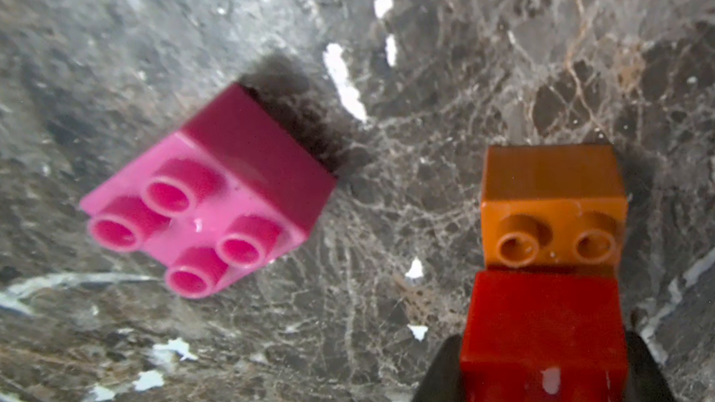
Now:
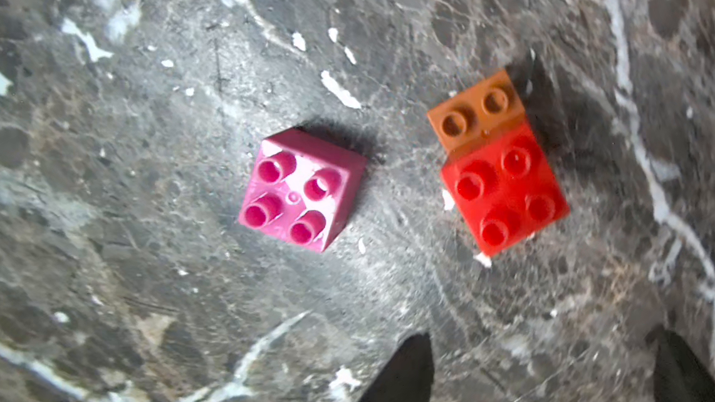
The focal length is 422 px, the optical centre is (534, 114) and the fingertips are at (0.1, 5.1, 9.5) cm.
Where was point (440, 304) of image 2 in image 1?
[340, 342]
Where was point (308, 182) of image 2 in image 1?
[233, 220]
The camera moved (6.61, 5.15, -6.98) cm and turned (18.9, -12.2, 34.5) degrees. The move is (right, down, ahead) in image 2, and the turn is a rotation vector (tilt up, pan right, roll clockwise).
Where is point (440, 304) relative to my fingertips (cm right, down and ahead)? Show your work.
In image 1: (340, 342)
Lens distortion: small
Without the rotation = (340, 342) rotated by (-18.9, 12.2, -34.5) degrees = (643, 619)
Parallax in y = 619 − 304 = 315 px
Pixels from centre = 619 − 114 = 505 px
Depth = (focal length × move down − pixels from centre × move ahead) ÷ parallax = (422 × 5.15 − 505 × (-6.98)) ÷ 315 = (2173.3 − (-3524.9)) ÷ 315 = 5698.2 ÷ 315 = 18.1 cm
Right of the camera ≈ -4.0 cm
Down from the camera ≈ 7.6 cm
From the fingertips = (right, down, depth) − fingertips = (-4.0, 7.6, 18.1) − (0.1, 5.1, 9.5) = (-4.1, 2.5, 8.6) cm
Is that point where the fingertips would close? no
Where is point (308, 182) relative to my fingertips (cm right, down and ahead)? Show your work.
In image 1: (233, 220)
Lens distortion: small
Without the rotation = (233, 220) rotated by (-18.9, 12.2, -34.5) degrees = (462, 511)
Parallax in y = 511 − 182 = 329 px
Pixels from centre = 511 − 114 = 397 px
Depth = (focal length × move down − pixels from centre × move ahead) ÷ parallax = (422 × 5.15 − 397 × (-6.98)) ÷ 329 = (2173.3 − (-2771.06)) ÷ 329 = 4944.36 ÷ 329 = 15.0 cm
Right of the camera ≈ -8.0 cm
Down from the camera ≈ 2.2 cm
From the fingertips = (right, down, depth) − fingertips = (-8.0, 2.2, 15.0) − (0.1, 5.1, 9.5) = (-8.1, -2.9, 5.5) cm
Is that point where the fingertips would close? no
